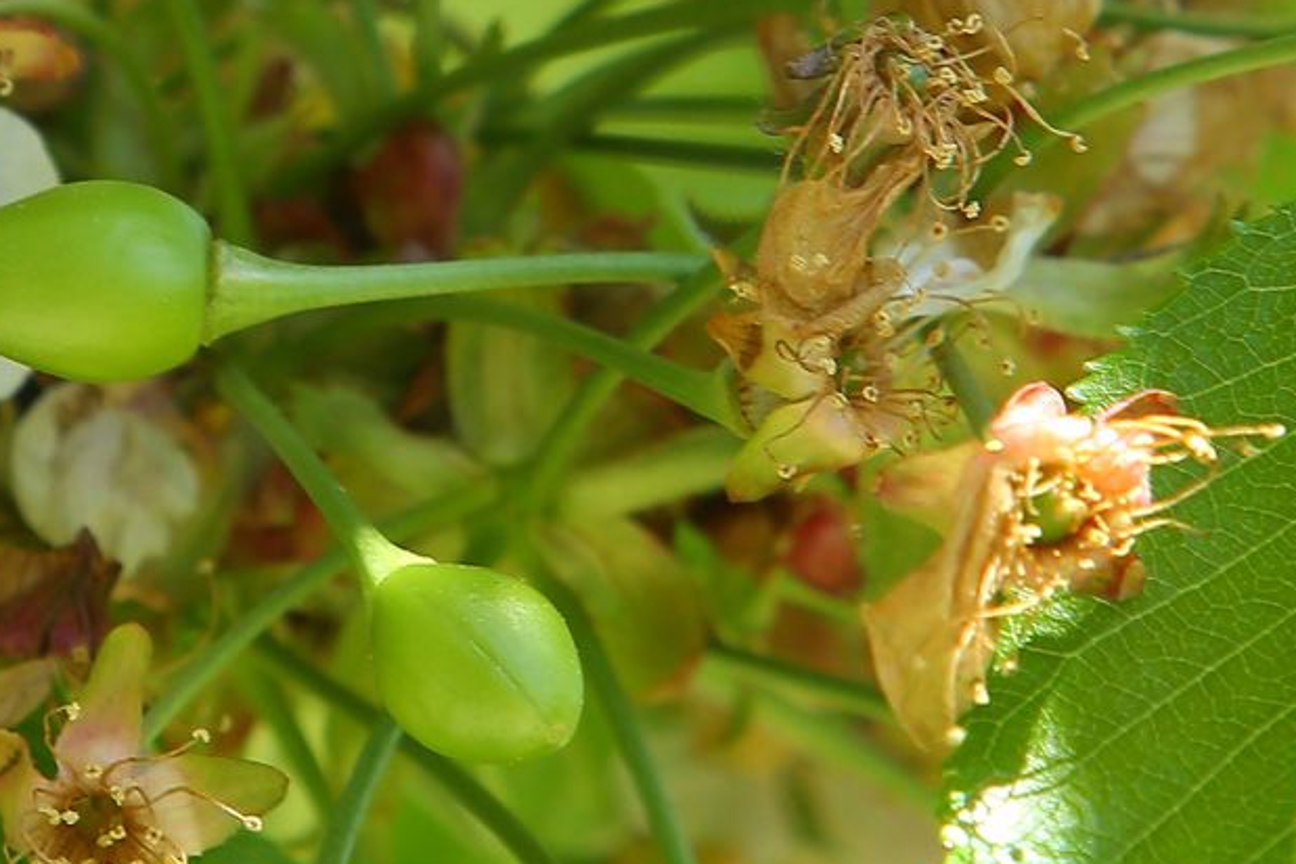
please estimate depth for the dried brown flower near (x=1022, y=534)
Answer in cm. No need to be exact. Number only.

15

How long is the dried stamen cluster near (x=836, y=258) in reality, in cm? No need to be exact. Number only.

2

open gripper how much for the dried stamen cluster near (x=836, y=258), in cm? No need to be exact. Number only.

1

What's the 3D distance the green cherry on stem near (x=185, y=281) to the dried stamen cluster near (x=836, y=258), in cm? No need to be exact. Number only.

3

